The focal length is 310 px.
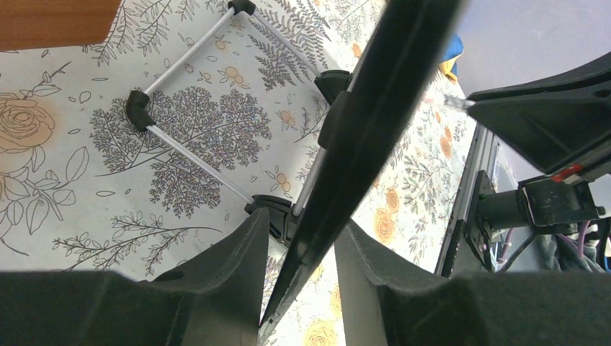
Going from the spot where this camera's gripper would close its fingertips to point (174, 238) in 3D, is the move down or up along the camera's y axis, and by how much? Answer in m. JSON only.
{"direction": "down", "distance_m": 0.019}

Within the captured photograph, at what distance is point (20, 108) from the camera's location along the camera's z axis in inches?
6.06

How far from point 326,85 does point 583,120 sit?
0.208 meters

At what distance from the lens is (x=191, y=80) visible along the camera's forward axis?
0.737 ft

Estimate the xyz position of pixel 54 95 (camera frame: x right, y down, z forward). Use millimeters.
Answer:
(-136, -44, 165)

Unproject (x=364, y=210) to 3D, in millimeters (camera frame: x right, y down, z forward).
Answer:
(61, 36, 326)

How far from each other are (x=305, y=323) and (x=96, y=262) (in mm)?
150

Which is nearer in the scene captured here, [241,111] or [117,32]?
[117,32]

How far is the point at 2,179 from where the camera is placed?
14.3cm

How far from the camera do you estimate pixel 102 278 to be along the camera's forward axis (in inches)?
1.31

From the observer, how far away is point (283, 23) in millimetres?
313

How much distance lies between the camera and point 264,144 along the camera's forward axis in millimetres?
256

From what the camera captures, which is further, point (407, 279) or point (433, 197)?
point (433, 197)

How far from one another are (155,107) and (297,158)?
0.122 metres

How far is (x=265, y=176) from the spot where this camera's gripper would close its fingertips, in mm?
106

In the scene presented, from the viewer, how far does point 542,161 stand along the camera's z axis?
9.51 inches

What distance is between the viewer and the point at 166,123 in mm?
204

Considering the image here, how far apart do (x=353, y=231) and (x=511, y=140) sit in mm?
202

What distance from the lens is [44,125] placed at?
0.520ft

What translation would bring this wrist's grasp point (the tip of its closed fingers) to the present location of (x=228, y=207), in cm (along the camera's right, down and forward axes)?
(-5.4, 0.4, 6.9)

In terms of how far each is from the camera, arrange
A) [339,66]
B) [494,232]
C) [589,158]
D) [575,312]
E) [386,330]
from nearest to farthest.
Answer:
[575,312], [386,330], [589,158], [339,66], [494,232]

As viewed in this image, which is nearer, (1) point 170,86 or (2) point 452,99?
(1) point 170,86

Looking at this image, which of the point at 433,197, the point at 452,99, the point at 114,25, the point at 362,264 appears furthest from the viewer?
the point at 452,99

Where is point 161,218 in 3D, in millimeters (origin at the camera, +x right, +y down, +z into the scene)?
(-88, 25, 186)

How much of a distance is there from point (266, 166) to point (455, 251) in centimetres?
32.3

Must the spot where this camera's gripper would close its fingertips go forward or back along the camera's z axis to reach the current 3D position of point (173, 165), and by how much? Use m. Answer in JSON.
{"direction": "forward", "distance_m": 0.050}

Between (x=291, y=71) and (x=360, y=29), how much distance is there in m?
0.180
